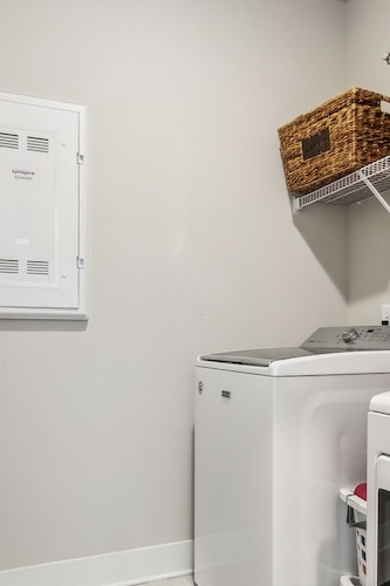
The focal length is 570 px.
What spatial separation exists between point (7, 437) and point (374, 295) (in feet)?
5.31

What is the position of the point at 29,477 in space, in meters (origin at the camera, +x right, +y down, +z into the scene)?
(-0.62, 0.70, 2.15)

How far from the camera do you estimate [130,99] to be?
239 centimetres

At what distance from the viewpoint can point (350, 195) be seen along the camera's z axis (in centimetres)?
248

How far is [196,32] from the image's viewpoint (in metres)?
2.51

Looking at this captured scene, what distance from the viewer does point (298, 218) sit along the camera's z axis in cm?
262

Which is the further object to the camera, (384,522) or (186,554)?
(186,554)

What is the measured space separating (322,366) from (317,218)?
1.15 meters

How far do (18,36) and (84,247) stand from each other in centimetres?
81

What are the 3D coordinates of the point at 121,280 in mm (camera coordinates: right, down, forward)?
(-291, -43, 2317)

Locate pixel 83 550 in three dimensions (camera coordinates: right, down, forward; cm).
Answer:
(-44, 102, 220)

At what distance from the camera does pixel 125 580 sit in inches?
88.0

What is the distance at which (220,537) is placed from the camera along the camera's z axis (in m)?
1.96

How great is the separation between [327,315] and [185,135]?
40.5 inches

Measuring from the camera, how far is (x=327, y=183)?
2.37m

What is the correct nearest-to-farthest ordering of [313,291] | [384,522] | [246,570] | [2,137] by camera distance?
[384,522]
[246,570]
[2,137]
[313,291]

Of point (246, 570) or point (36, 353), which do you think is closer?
point (246, 570)

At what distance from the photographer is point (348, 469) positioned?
170 centimetres

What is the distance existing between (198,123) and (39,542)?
1.81 meters

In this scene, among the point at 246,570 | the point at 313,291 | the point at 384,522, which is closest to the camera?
the point at 384,522

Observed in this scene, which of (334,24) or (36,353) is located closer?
(36,353)

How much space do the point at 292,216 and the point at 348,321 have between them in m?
0.57

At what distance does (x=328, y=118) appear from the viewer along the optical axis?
2.20 metres
